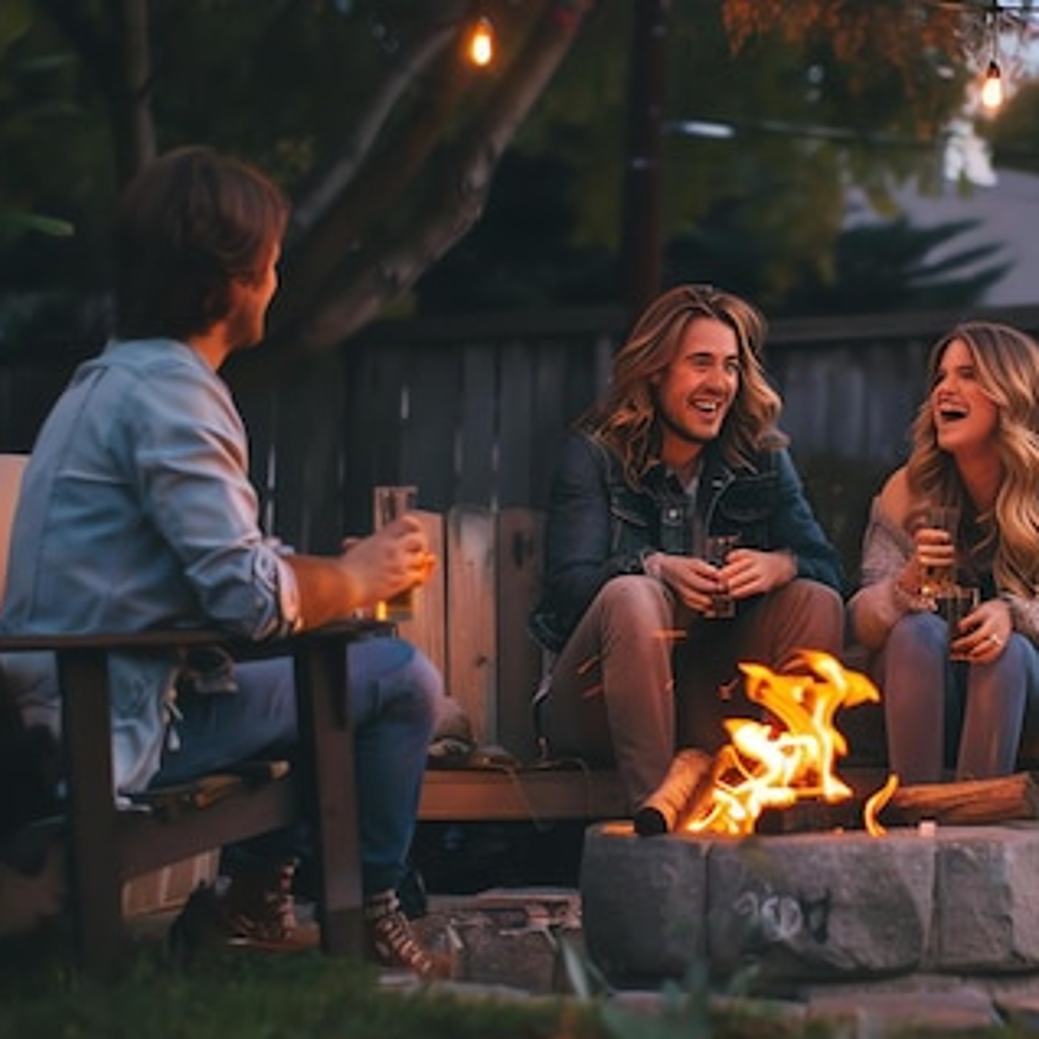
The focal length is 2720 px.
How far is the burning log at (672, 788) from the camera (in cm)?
514.1
